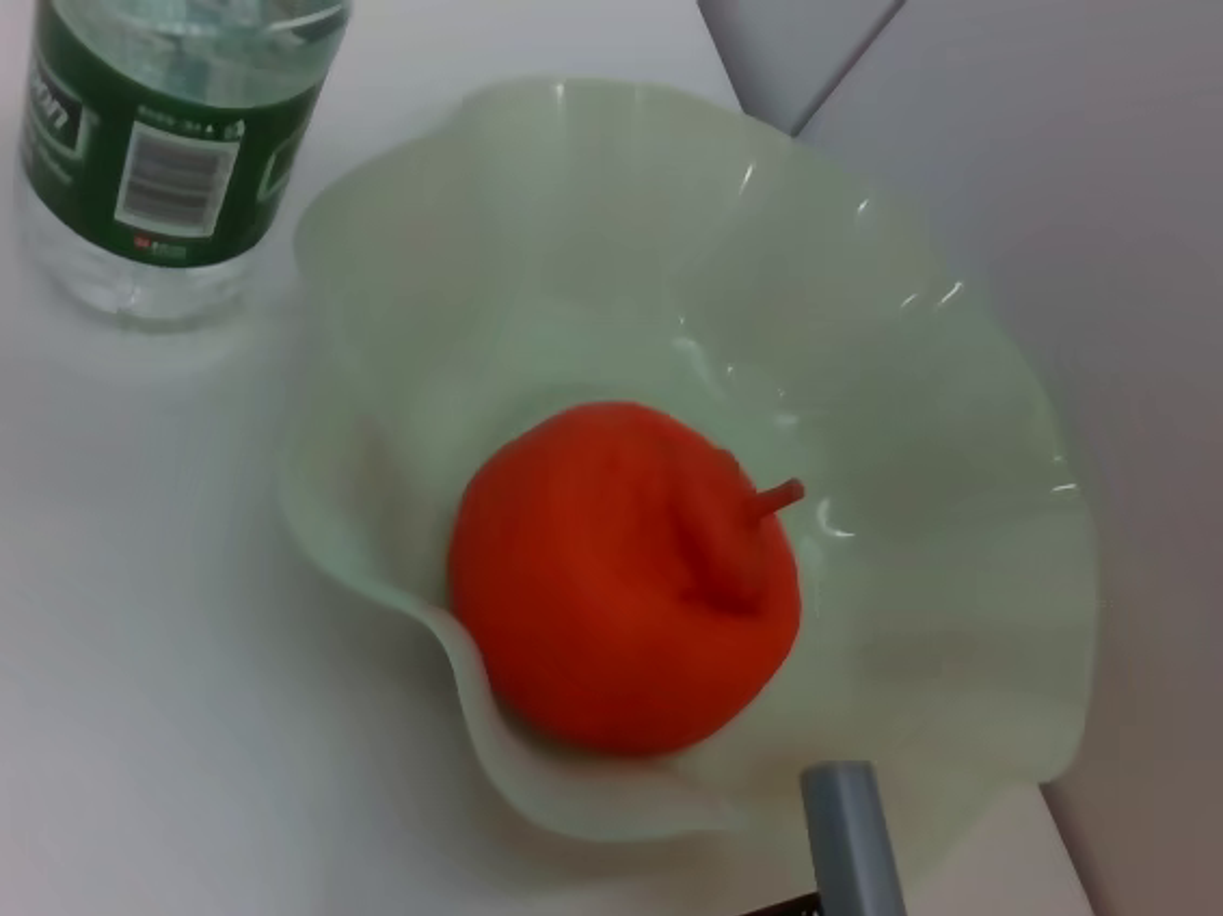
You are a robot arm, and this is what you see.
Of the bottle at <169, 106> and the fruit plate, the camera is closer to the bottle.
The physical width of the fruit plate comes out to 20.2 centimetres.
